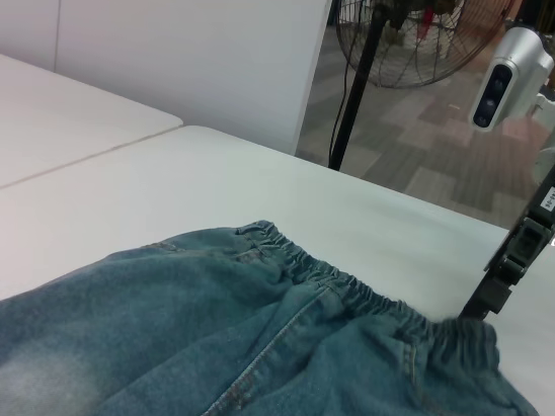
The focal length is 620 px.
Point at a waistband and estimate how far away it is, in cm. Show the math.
Pixel: (447, 339)
Opposite edges: (251, 242), (499, 358)
Size in the image = sqrt((499 - 251)^2 + (358 - 242)^2) = 274 px
True size ≈ 20.6 cm
Depth = focal length * true size / size in the image = 620 * 20.6 / 274 = 46.6 cm
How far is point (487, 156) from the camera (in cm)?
354.5
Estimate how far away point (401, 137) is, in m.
3.483
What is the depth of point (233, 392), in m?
0.335
